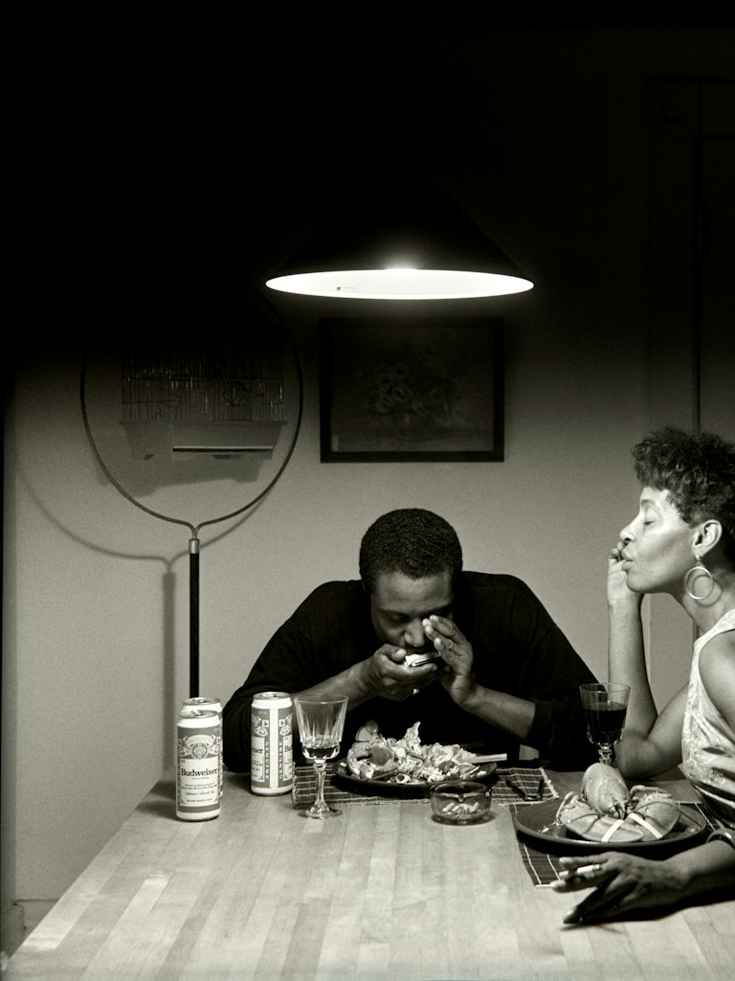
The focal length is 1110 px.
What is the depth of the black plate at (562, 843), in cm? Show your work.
Edges: (513, 826), (710, 831)
Real size ≈ 25.5 cm
Apparent size = √((710 - 513)² + (831 - 826)²) = 197 px
Distance from the camera = focal length × real size / apparent size = 1110 × 25.5 / 197 = 143.7 cm
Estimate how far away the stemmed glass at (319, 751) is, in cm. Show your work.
Edges: (322, 697), (317, 819)
Real size ≈ 17.5 cm
Apparent size = √((322 - 317)² + (819 - 697)²) = 122 px
Distance from the camera = focal length × real size / apparent size = 1110 × 17.5 / 122 = 159.2 cm
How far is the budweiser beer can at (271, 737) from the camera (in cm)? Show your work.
Edges: (271, 692), (271, 796)
Real size ≈ 15.9 cm
Apparent size = 796 - 692 = 104 px
Distance from the camera = focal length × real size / apparent size = 1110 × 15.9 / 104 = 169.7 cm
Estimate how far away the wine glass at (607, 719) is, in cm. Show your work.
Edges: (608, 684), (605, 764)
Real size ≈ 11.7 cm
Apparent size = √((608 - 605)² + (764 - 684)²) = 80 px
Distance from the camera = focal length × real size / apparent size = 1110 × 11.7 / 80 = 162.3 cm
